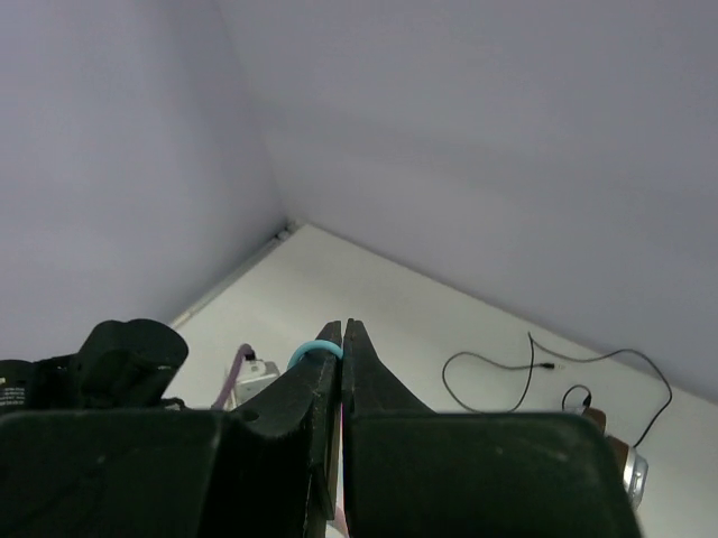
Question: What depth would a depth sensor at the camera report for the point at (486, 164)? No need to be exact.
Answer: about 0.59 m

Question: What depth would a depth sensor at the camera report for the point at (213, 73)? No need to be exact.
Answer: about 0.76 m

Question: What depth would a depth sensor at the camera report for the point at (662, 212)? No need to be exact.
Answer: about 0.48 m

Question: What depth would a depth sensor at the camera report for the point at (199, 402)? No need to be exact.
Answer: about 0.69 m

